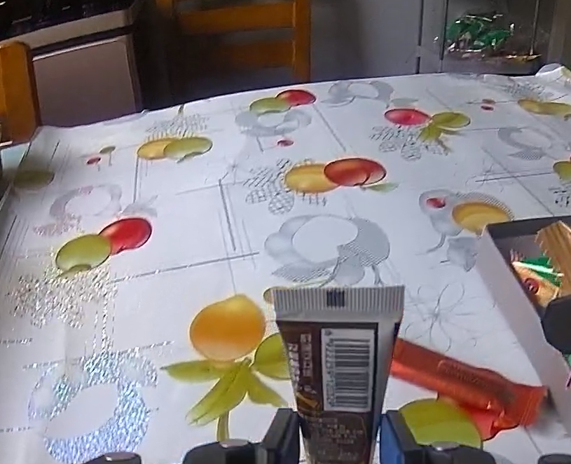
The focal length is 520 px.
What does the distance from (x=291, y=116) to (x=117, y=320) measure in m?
0.368

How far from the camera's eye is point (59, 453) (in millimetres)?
270

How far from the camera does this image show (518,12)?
1.412 meters

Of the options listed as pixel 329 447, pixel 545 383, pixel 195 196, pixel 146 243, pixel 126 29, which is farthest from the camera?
pixel 126 29

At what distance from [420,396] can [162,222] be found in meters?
0.279

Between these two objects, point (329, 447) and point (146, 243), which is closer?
point (329, 447)

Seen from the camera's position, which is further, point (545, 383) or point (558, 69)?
point (558, 69)

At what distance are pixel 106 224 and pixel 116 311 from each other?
0.417 feet

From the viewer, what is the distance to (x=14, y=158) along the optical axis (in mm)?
610

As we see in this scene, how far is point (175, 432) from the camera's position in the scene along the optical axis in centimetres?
28.2

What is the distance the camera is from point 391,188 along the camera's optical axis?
1.600 ft

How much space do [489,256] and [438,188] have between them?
0.147 m

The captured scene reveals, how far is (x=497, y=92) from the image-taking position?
0.706 m

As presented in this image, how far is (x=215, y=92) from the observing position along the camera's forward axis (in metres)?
1.458

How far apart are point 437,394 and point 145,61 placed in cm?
119.2

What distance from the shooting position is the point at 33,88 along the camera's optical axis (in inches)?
25.90

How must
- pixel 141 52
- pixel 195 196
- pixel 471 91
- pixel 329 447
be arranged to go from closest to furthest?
1. pixel 329 447
2. pixel 195 196
3. pixel 471 91
4. pixel 141 52

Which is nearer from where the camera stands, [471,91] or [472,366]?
[472,366]

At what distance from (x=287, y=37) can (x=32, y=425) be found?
4.369 feet

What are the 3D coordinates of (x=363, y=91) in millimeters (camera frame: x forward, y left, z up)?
(708, -107, 199)

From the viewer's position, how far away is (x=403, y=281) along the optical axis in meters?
0.378

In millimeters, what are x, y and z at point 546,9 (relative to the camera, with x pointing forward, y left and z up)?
(1562, -895, 825)

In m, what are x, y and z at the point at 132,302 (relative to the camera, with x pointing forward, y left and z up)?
(0.379, 0.116, -0.051)
